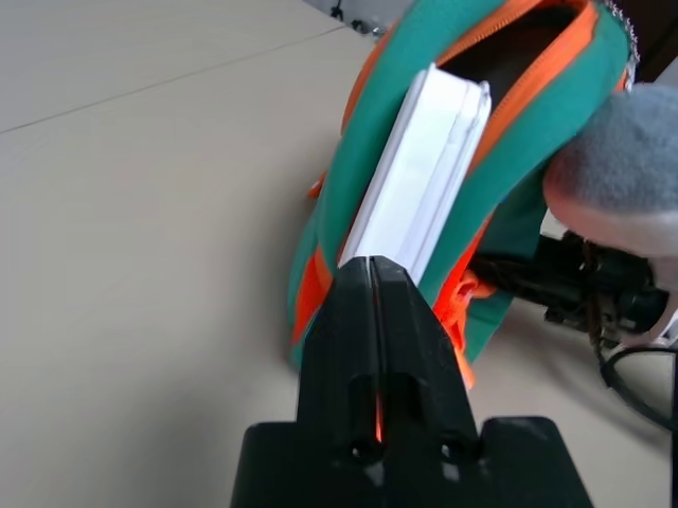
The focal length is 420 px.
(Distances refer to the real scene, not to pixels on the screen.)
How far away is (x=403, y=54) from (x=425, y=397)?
0.15 metres

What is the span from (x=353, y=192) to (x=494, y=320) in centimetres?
17.2

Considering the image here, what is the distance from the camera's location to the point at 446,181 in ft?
0.51

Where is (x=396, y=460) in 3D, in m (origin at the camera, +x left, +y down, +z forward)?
(-0.008, 0.030, 0.062)

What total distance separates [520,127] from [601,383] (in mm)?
318

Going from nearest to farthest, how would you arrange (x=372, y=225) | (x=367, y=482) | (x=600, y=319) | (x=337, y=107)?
(x=367, y=482)
(x=372, y=225)
(x=600, y=319)
(x=337, y=107)

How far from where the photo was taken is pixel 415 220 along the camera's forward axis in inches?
6.13

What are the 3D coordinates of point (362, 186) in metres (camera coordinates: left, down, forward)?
(-0.010, -0.031, 0.188)

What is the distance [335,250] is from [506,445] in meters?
0.14

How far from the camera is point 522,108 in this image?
0.532 ft

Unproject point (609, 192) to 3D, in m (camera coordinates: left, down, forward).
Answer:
(-0.119, -0.028, 0.183)

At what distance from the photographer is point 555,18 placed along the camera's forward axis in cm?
19.1

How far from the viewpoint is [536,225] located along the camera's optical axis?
24.9 centimetres

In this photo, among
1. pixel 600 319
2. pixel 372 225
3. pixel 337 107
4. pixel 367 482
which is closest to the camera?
pixel 367 482

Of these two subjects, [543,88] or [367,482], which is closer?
[367,482]

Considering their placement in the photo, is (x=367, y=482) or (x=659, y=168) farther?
(x=659, y=168)

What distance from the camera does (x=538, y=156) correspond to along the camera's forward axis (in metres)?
0.17

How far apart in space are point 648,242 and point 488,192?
0.256 feet

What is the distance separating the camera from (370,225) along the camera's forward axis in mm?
154

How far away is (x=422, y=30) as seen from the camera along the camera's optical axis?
0.17m

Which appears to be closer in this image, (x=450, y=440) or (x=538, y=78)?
(x=450, y=440)

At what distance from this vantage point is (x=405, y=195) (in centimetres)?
15.6

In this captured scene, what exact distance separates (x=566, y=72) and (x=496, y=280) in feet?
0.50
